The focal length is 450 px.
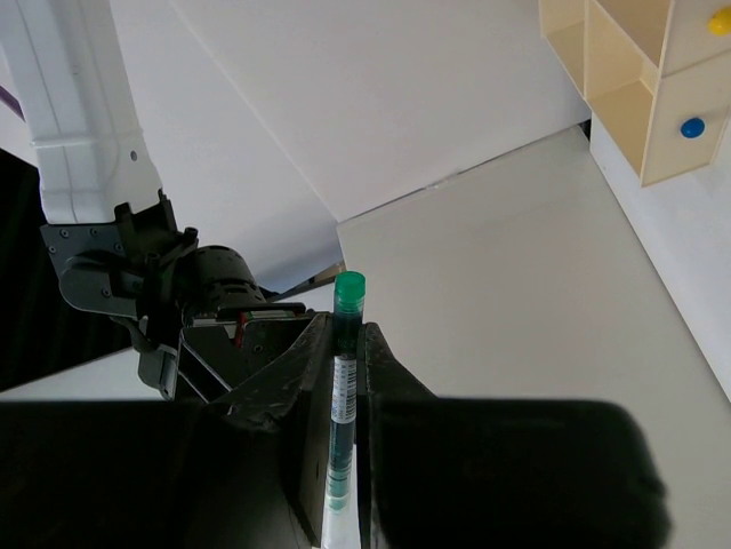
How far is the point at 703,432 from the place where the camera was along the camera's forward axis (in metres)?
0.638

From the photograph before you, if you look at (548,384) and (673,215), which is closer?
(673,215)

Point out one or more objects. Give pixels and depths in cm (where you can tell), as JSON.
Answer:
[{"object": "tray", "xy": [640, 103], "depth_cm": 56.0}, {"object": "pen", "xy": [342, 389]}]

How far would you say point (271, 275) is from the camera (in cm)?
120.8

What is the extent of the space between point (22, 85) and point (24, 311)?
82.45 inches

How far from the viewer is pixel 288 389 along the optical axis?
0.086 metres

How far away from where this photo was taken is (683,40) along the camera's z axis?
0.362m

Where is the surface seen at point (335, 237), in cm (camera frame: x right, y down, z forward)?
(-7.5, -10.1, 110.7)

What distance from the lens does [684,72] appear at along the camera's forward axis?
38.6 cm

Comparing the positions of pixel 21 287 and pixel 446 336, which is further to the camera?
pixel 21 287

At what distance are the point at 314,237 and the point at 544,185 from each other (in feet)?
1.732

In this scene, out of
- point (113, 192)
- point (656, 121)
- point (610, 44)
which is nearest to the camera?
point (113, 192)

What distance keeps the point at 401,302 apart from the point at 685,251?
18.70 inches

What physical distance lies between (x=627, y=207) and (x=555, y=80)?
0.262m

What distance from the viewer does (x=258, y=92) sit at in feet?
2.428

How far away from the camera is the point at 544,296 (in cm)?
80.2

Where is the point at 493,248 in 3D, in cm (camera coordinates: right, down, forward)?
(25.0, -5.8, 87.5)

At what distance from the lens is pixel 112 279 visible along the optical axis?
282mm
